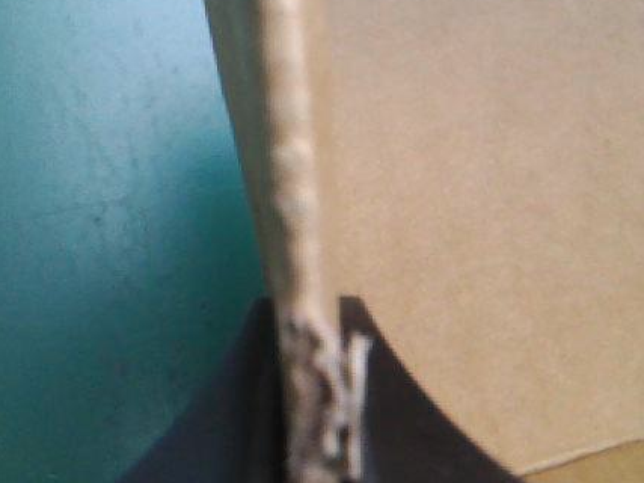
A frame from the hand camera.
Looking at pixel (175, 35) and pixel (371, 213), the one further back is pixel (175, 35).
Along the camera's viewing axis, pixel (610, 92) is 19.1 cm out.
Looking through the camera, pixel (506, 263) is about 20.1 cm away.
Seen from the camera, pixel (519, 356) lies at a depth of 20.9 cm.
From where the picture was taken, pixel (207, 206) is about 30.9 cm away.
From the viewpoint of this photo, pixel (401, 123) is 18.6 cm away.
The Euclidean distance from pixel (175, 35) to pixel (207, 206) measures 7.5 cm.
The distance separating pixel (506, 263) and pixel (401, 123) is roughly 4.8 cm.
